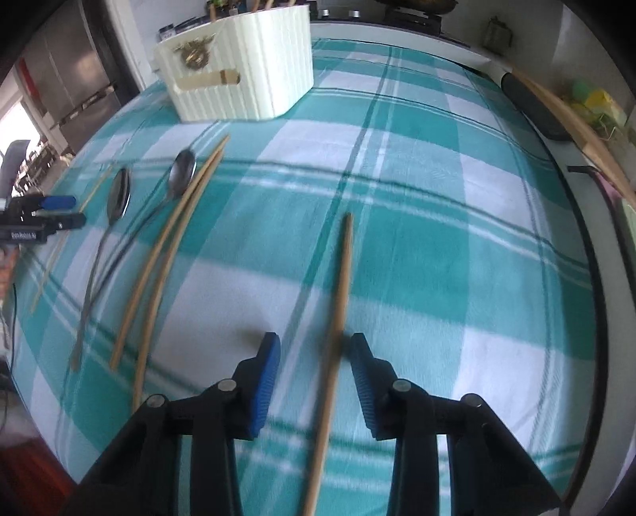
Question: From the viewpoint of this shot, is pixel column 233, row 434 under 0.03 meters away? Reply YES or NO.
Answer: NO

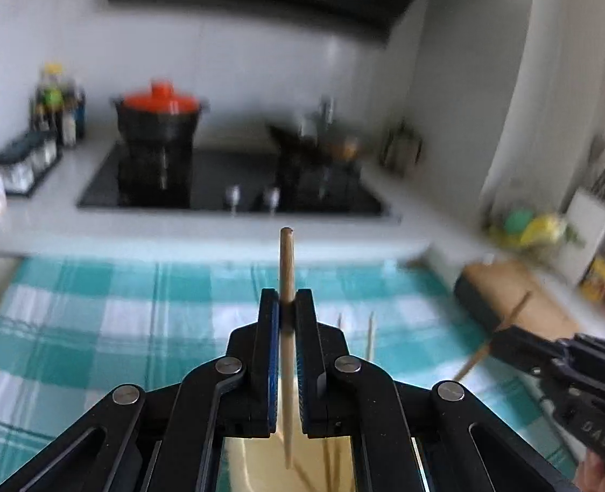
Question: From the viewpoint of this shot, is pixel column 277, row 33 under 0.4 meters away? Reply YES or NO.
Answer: NO

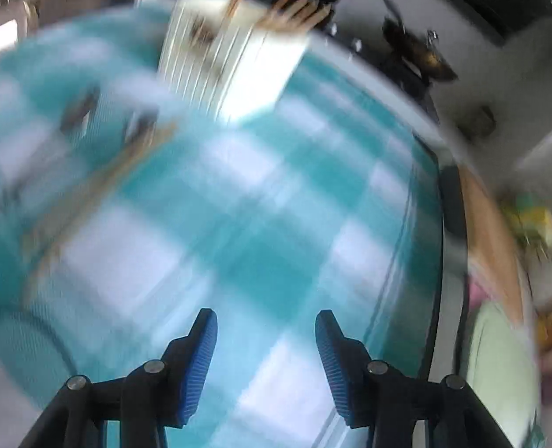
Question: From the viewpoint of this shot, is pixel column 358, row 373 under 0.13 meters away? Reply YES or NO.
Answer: YES

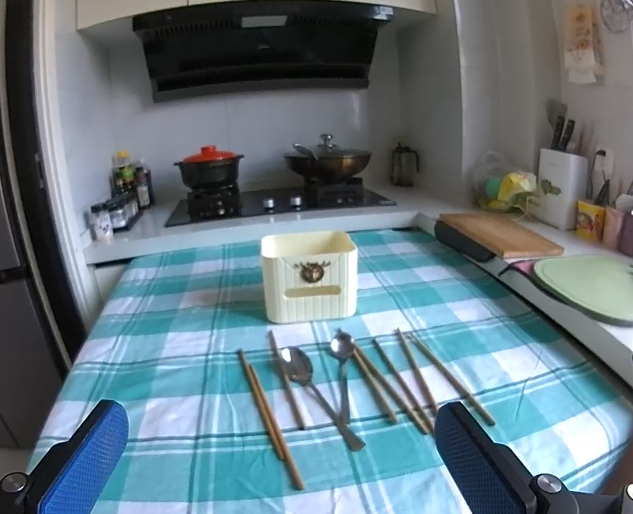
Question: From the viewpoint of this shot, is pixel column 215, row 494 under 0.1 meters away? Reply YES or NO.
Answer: NO

